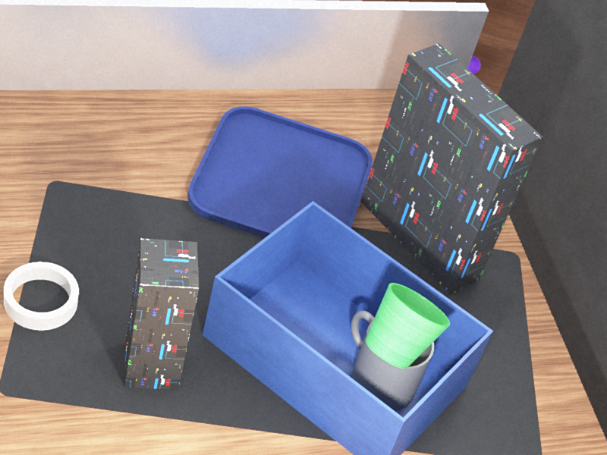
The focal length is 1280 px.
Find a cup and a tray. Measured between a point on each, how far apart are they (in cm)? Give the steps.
Cup: at (404, 326), depth: about 154.3 cm
Tray: at (276, 172), depth: about 191.9 cm
Offset in the image plane: about 25.9 cm
Depth offset = 191.9 - 154.3 = 37.6 cm
Distance = sqrt(offset in the image plane^2 + depth offset^2) = sqrt(25.9^2 + 37.6^2) = 45.7 cm
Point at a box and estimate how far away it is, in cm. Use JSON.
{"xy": [448, 167], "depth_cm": 172.4}
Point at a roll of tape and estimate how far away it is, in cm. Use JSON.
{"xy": [40, 318], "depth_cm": 162.7}
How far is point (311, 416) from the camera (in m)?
1.622
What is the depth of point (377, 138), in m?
2.019
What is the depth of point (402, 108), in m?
1.757
